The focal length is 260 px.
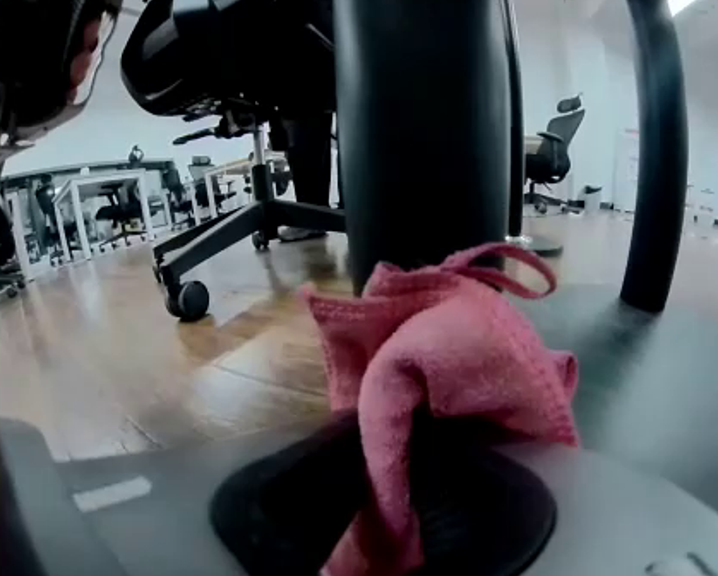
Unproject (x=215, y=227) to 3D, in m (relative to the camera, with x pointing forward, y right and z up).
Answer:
(0.472, -0.282, 0.117)

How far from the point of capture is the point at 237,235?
0.515 m

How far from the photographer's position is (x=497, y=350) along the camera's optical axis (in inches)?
3.03

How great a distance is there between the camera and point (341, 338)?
0.110 meters

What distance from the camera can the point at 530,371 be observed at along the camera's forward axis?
7.3 centimetres

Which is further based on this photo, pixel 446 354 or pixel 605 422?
pixel 605 422

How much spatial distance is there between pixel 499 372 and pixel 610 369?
211 mm

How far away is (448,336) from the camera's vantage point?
0.279 feet

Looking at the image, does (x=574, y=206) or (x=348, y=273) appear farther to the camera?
(x=574, y=206)

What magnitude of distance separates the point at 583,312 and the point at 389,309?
331 millimetres

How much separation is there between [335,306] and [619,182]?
4.191 metres

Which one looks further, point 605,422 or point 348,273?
point 348,273

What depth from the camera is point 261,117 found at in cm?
54.1

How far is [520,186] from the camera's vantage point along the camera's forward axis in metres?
0.610

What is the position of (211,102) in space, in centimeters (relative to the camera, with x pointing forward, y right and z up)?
(41.7, -30.1, 36.3)

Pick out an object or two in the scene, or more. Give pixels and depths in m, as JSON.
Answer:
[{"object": "cloth", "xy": [437, 359], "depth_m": 0.083}]

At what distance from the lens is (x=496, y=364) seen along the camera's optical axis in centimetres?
7.7

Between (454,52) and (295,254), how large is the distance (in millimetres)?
774
